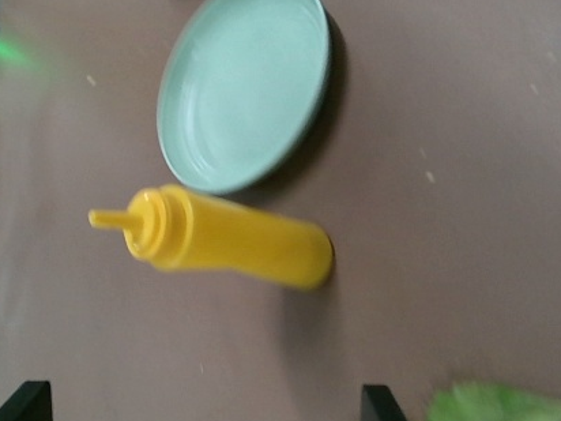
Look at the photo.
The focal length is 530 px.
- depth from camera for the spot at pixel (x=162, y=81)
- Somewhere near 56.3 cm.
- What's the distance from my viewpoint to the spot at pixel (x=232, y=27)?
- 49.2 cm or so.
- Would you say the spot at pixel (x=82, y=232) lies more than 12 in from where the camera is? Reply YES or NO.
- YES
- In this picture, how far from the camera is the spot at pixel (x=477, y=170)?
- I'd estimate 32.3 cm.
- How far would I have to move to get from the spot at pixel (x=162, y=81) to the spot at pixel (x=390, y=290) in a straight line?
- 35.3 cm
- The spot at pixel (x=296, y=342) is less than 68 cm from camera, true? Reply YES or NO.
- YES
